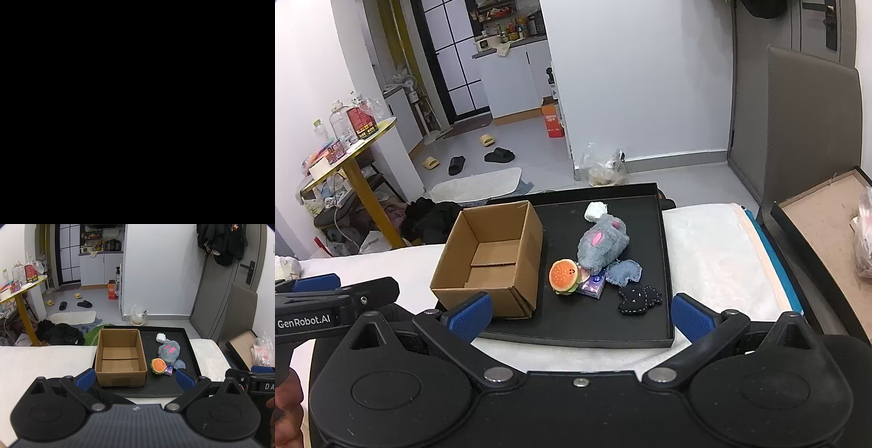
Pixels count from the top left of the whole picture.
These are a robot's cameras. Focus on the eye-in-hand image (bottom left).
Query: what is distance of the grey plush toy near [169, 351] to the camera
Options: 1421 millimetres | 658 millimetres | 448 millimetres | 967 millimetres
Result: 448 millimetres
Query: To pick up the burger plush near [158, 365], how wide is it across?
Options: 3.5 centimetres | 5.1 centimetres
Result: 5.1 centimetres
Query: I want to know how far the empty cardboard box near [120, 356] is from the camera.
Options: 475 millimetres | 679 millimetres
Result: 475 millimetres
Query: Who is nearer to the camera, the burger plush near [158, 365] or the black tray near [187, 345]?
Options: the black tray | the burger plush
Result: the burger plush
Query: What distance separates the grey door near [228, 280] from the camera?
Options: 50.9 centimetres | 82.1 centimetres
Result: 82.1 centimetres
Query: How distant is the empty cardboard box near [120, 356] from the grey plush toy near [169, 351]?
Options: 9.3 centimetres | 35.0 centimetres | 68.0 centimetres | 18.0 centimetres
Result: 18.0 centimetres
